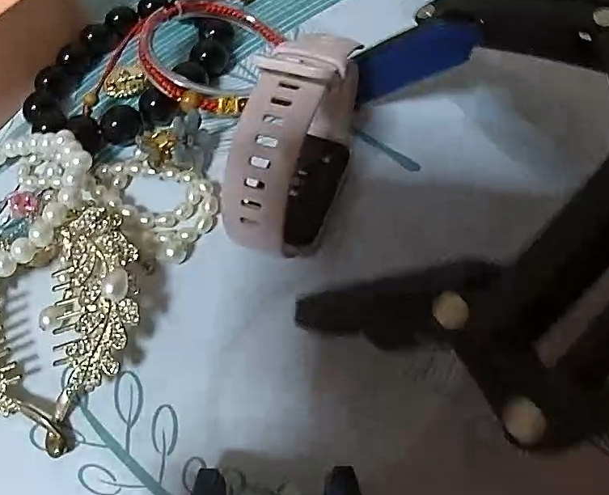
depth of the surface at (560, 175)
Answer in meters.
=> Depth: 0.173 meters.
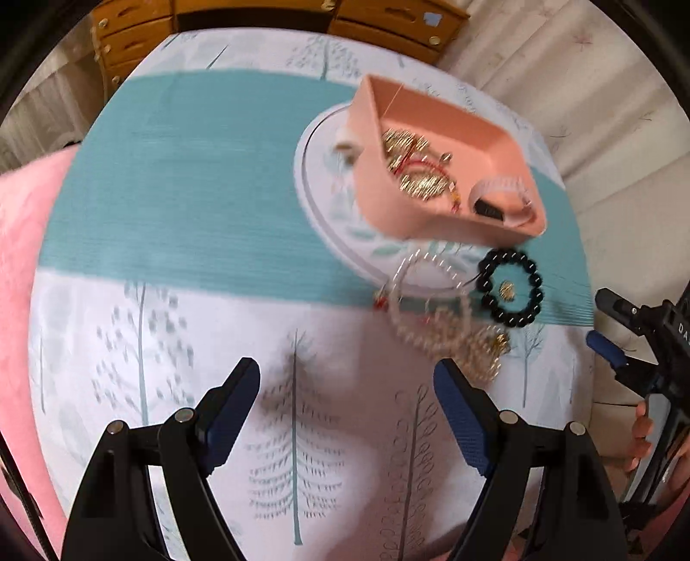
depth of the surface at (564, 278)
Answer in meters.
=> Depth: 0.255 meters.
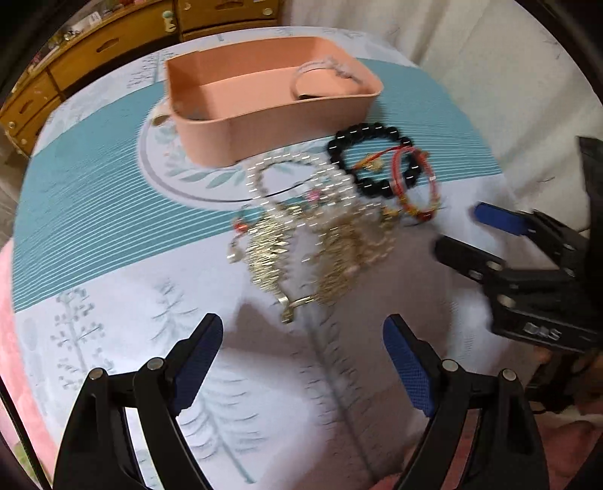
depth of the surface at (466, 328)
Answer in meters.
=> Depth: 0.157 meters.
